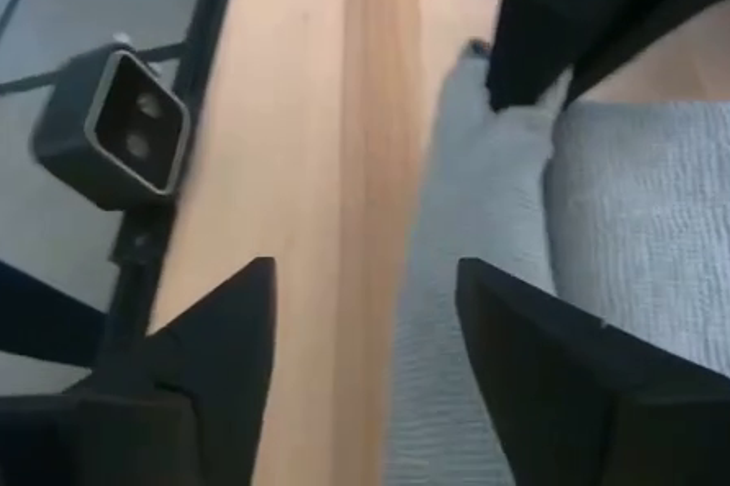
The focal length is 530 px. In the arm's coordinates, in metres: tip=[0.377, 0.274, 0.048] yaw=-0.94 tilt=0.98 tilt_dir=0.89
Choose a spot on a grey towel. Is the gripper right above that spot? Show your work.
Grey towel: at (693, 208)
Spot straight below the gripper: (424, 337)
Offset right in the image ≈ 0.081 m
Offset up in the image ≈ 0.040 m
Image right, in the arm's axes = (cos(yaw), sin(yaw)) = (cos(-0.94), sin(-0.94)) = (0.590, -0.808)
Image up, in the arm's axes = (-sin(yaw), cos(yaw)) = (0.808, 0.590)
Move = offset right × image right + offset up × image up = 0.081 × (0.590, -0.808) + 0.040 × (0.808, 0.590) = (0.080, -0.042) m
Target = tip + move = (0.377, 0.274) + (0.080, -0.042) = (0.457, 0.232) m
Length of the move = √(0.080² + (-0.042)²) = 0.090 m
Lined up (within 0.02 m)? 0.090 ≥ 0.02, so no
